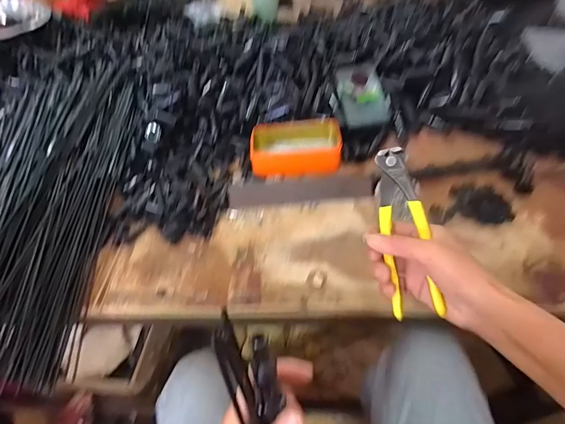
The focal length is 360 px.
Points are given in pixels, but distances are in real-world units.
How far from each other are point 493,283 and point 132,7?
3.260 feet

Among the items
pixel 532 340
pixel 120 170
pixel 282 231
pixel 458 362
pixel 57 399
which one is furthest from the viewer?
pixel 57 399

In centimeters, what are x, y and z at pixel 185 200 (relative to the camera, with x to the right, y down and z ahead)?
(-14.6, -1.7, 54.6)

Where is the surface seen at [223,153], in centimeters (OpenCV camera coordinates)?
(-10.1, -10.1, 63.0)

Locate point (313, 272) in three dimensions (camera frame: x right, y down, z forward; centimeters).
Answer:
(4.1, 7.9, 47.9)

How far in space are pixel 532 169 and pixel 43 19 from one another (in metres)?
1.092

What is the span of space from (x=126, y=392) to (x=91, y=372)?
0.321ft

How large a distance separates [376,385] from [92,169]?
0.543m

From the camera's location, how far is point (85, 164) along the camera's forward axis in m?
0.593

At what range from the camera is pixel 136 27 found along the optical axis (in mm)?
881

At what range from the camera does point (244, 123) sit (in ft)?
2.086

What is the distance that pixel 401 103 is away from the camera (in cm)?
65.4

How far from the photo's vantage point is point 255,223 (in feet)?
1.774

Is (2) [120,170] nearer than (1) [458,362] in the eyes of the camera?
No

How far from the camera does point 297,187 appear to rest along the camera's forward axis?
23.05 inches

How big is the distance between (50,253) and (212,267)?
22.4 centimetres

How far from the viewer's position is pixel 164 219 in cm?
53.2

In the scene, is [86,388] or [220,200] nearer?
[220,200]

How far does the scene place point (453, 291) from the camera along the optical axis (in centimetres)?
31.5

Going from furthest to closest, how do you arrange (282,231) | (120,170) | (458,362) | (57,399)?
(57,399)
(120,170)
(282,231)
(458,362)

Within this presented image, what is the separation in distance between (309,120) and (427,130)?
21.1 cm

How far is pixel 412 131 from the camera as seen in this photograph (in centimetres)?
63.2
